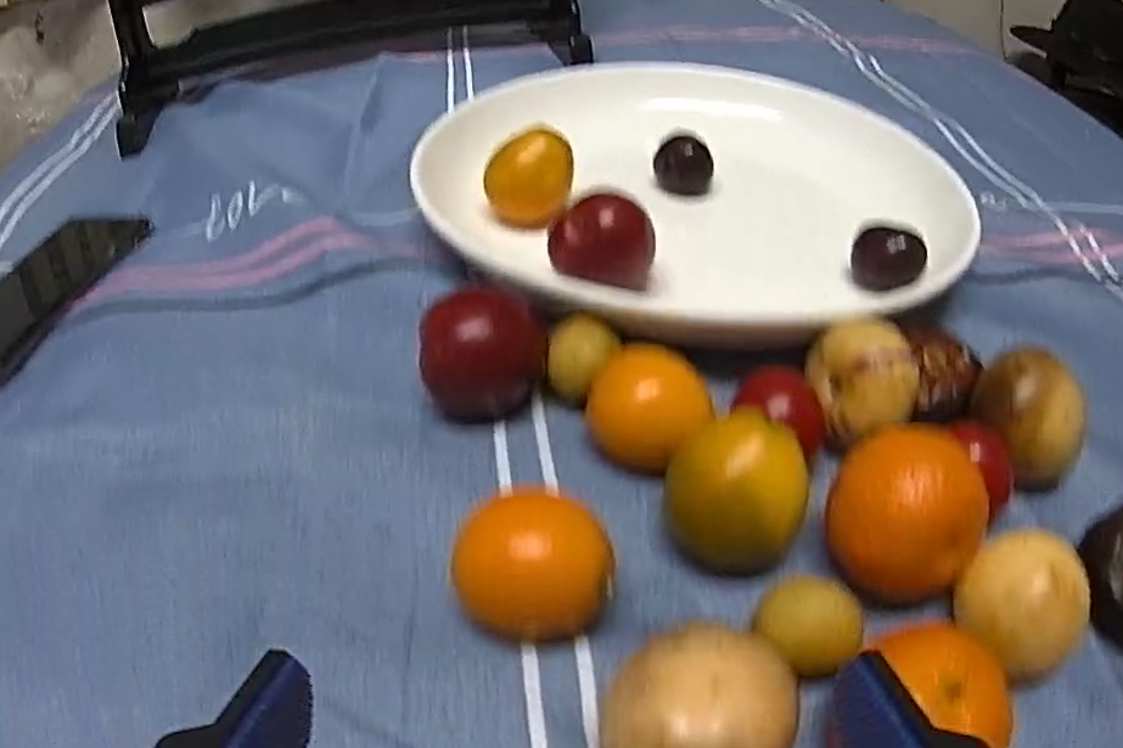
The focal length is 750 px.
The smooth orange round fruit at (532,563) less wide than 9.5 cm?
yes

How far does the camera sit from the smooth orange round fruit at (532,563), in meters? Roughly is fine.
0.17 m

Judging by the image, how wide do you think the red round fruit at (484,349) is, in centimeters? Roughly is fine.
4 cm

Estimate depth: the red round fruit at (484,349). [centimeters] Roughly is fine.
22 cm

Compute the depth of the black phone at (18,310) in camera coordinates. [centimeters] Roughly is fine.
29 cm

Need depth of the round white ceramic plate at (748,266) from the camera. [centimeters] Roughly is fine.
30 cm

